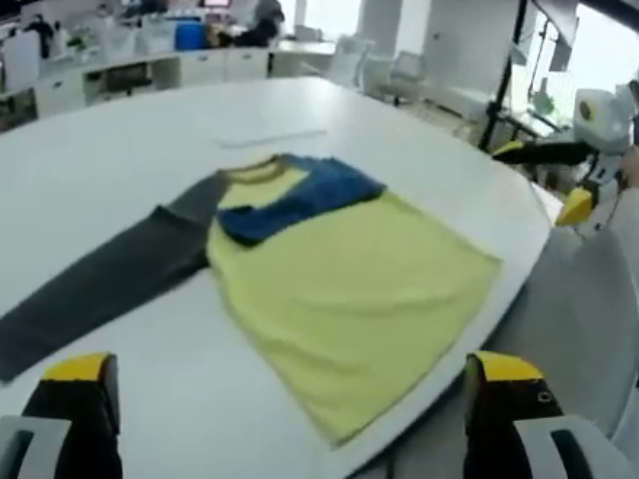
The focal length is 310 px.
> Tell me which of the surface at (403, 290) and the surface at (368, 354) sits nearer to the lens. Answer in JSON.
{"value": "surface at (368, 354)"}
> Which of these two is further from the camera: the thin pale strip, the surface at (90, 3)? Answer in JSON.
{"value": "surface at (90, 3)"}
> Determine whether the white tabletop near (29, 178) is located at a distance greater than 9 inches from the camera. Answer in JSON.
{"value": true}
